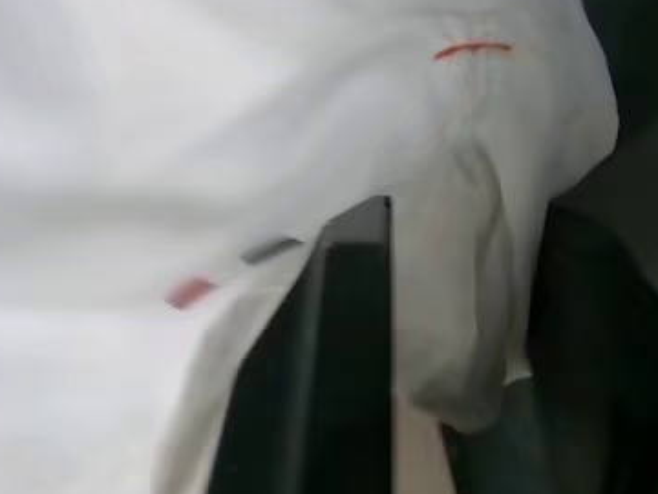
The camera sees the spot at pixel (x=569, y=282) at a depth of 3.0 inches.
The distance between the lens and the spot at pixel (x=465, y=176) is 3.8 inches.
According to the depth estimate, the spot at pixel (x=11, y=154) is 5.6 inches from the camera.
